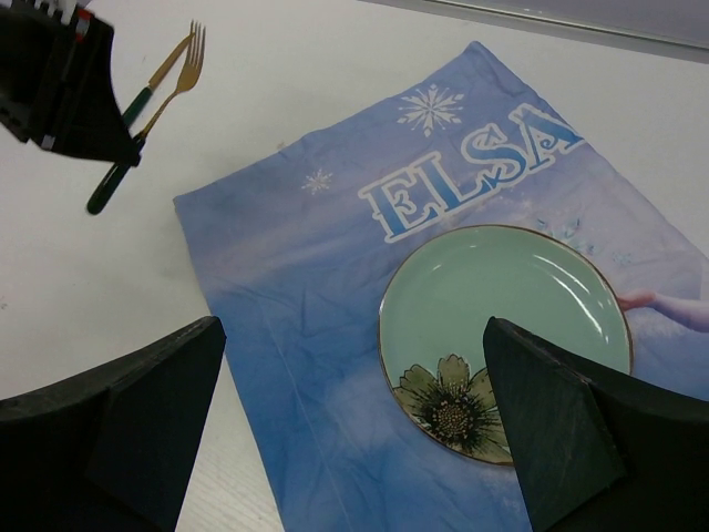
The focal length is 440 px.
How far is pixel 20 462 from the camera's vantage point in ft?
0.20

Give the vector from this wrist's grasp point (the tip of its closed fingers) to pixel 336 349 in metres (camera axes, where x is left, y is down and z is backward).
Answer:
(0.013, 0.054, -0.237)

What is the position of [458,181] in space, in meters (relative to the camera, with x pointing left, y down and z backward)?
(-0.108, -0.083, -0.437)

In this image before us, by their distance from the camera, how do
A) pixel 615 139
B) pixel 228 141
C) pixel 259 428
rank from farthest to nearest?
pixel 228 141 → pixel 615 139 → pixel 259 428

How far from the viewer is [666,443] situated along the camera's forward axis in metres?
0.06

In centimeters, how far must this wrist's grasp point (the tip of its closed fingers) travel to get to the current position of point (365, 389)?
23.4

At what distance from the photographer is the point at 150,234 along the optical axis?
1.582 ft

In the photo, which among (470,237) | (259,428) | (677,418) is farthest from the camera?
(470,237)

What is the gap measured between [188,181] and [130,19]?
1.184 ft

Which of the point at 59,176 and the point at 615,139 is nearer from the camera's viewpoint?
the point at 615,139

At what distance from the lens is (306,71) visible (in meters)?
0.55

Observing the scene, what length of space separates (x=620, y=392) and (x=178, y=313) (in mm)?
418

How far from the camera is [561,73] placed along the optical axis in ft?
1.56

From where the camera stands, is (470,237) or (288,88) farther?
(288,88)

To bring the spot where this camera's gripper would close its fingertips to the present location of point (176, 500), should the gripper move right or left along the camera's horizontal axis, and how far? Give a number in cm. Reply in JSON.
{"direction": "left", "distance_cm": 4.5}

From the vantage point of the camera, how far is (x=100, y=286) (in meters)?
0.46

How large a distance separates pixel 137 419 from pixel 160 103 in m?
0.58

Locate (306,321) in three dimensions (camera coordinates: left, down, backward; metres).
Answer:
(0.041, 0.053, -0.402)

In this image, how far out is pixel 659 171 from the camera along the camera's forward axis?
40.5 centimetres

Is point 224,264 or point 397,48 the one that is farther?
point 397,48

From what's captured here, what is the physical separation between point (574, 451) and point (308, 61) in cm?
56.3

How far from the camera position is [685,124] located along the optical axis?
422mm

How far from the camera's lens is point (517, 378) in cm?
11.7

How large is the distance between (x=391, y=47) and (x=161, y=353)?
0.53m

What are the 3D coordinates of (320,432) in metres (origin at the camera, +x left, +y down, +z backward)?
(0.025, 0.139, -0.359)

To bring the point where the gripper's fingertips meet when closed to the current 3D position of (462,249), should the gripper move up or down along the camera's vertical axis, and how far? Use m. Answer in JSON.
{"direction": "up", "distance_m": 0.034}

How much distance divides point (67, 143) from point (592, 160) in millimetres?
453
